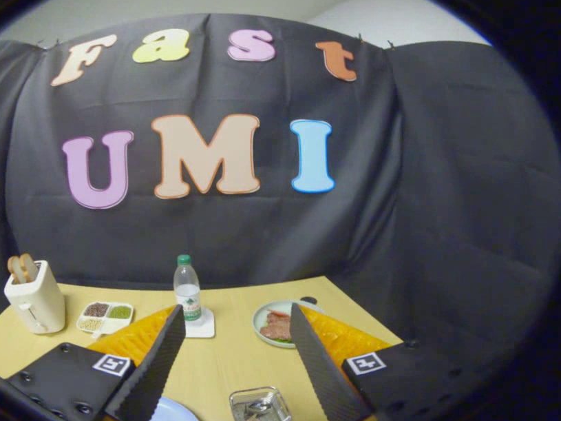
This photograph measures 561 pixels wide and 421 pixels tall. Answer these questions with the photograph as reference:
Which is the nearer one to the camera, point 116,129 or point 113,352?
point 113,352

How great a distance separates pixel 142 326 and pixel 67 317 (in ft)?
2.001

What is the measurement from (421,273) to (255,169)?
2.590ft

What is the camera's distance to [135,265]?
64.8 centimetres

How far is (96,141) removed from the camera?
1.807 ft

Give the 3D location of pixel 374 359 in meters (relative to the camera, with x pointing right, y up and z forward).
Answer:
(0.043, -0.068, 0.067)

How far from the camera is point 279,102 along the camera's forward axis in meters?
0.739

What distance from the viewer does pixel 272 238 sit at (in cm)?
78.6

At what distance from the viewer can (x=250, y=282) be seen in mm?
784

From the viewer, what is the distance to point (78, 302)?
0.419m

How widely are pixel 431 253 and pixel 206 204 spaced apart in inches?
34.03

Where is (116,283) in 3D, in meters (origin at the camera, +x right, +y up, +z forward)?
(-0.593, -0.309, 0.628)

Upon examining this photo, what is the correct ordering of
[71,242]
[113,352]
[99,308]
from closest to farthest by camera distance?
1. [113,352]
2. [99,308]
3. [71,242]

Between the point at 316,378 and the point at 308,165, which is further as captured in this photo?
the point at 308,165

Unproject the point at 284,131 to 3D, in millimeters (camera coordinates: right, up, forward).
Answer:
(23, 321, 758)

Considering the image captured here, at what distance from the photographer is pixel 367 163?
817 millimetres

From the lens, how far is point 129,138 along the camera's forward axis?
0.594 meters

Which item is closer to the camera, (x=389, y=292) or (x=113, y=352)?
(x=113, y=352)

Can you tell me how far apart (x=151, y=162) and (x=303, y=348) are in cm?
73.2

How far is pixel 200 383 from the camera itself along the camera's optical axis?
0.283 meters

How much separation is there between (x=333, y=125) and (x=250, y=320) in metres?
0.813

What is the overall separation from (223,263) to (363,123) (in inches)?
32.76

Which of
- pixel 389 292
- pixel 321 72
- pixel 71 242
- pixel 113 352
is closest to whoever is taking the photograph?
pixel 113 352
